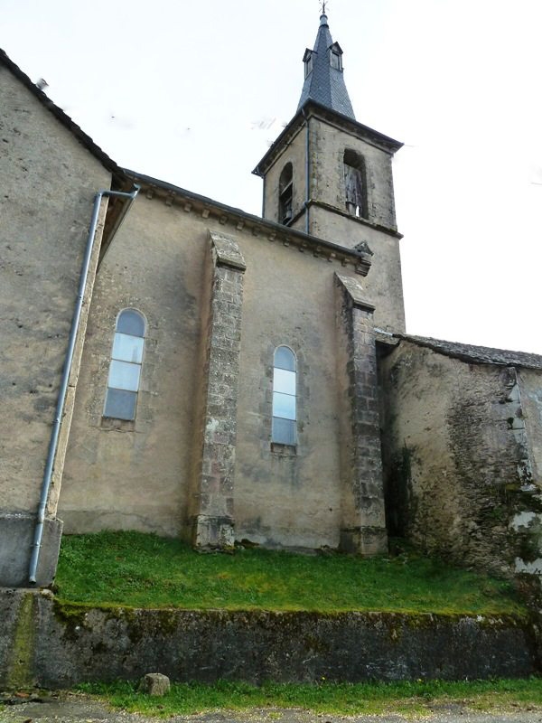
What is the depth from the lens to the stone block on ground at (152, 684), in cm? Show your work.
Edges: (139, 684), (170, 684)
Actual size parallel to the image plane ≈ 32.9 cm
Apparent size = 170 - 139 = 31 px
Focal length ≈ 520 px
Depth = focal length · actual size / apparent size = 520 · 32.9 / 31 = 551.9 cm
